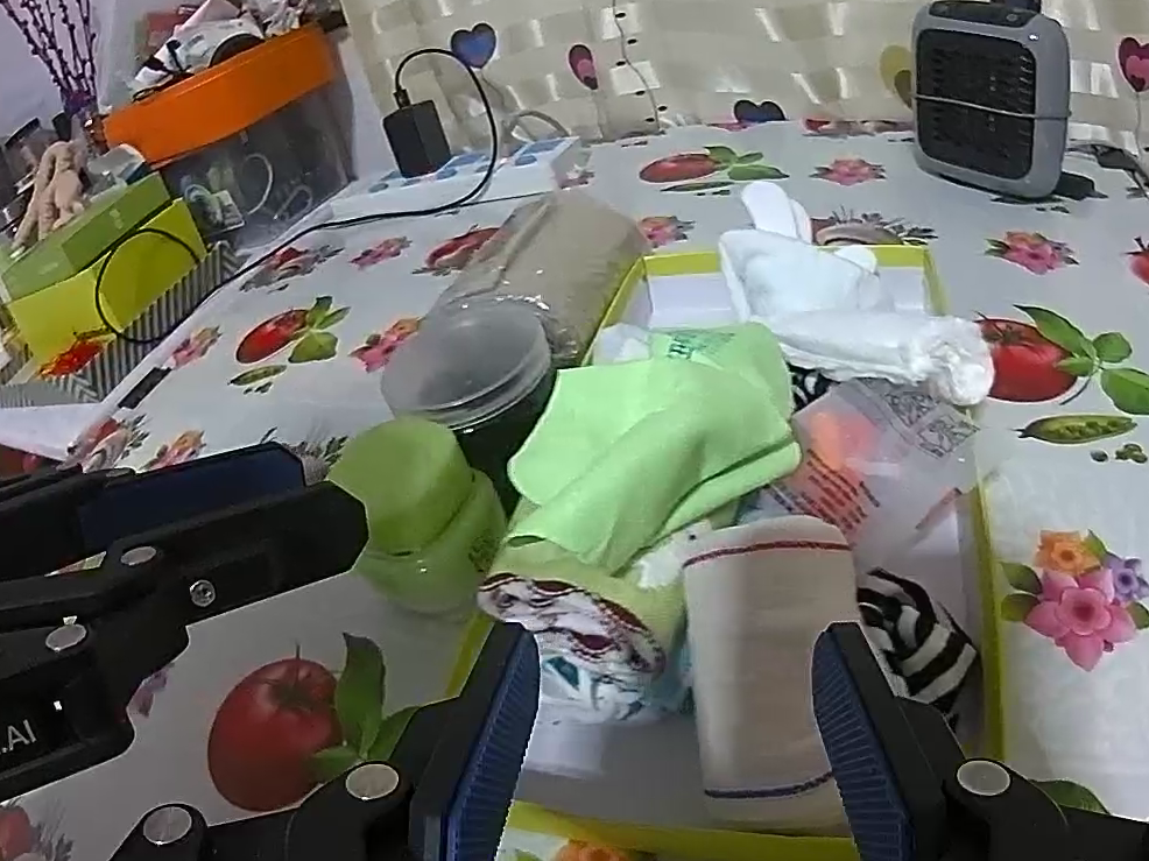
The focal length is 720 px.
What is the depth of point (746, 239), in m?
0.317
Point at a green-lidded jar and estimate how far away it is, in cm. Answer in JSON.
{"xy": [437, 517], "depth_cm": 22.5}
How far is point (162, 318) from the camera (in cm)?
54.9
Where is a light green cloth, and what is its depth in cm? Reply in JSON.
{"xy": [638, 450], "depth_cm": 17.7}
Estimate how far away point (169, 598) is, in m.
0.098
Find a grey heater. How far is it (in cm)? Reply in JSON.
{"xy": [987, 65], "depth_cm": 38.1}
